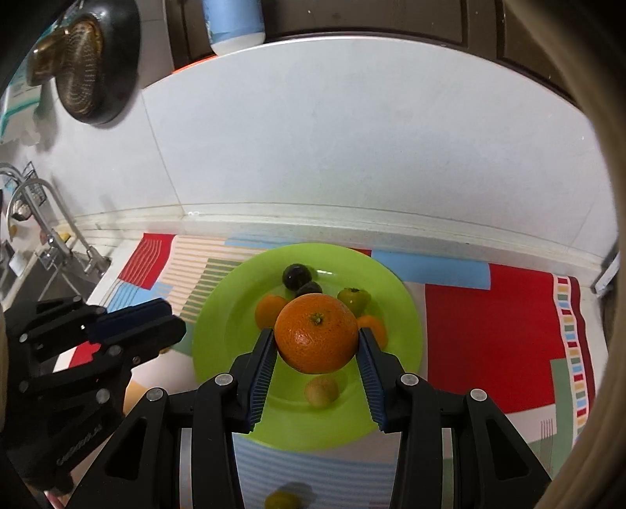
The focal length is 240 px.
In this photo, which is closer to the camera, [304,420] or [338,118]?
[304,420]

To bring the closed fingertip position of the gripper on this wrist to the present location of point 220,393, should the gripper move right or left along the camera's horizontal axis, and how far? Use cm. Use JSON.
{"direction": "left", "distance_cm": 3.2}

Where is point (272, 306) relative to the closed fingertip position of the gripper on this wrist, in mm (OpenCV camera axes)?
(-42, -2, 88)

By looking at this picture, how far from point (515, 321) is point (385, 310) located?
0.169 meters

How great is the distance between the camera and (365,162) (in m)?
0.219

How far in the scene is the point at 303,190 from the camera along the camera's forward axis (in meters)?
0.260

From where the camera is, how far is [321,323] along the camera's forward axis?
10.1cm

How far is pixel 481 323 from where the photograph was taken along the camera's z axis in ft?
0.700

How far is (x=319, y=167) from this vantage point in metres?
0.234

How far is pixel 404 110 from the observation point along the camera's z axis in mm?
169

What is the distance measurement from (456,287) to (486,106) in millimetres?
199

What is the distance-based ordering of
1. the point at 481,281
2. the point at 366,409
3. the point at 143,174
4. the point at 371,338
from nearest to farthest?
the point at 371,338, the point at 366,409, the point at 481,281, the point at 143,174

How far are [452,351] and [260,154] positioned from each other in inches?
11.15

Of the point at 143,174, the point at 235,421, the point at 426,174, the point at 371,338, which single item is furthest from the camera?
the point at 143,174

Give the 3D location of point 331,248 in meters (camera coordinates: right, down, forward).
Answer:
(0.017, -0.024, 0.276)

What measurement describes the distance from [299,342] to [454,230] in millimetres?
236

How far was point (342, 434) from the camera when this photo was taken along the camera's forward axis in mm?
151

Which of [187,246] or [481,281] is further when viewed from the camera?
[187,246]

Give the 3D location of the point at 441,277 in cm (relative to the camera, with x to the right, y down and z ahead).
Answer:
(14.5, 0.9, 25.4)

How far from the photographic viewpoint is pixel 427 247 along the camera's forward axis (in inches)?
10.27

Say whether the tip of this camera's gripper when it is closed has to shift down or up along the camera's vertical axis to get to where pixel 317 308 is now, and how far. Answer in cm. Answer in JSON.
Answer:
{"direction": "up", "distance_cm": 1.9}

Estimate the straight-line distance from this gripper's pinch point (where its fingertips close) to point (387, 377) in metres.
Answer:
0.058

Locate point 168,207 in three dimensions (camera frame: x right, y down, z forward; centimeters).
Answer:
(-23.0, -9.6, 31.5)

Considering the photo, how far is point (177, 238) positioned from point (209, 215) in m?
0.072

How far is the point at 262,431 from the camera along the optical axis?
0.509 feet

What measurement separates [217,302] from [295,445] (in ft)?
0.536

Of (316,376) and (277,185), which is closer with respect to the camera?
(316,376)
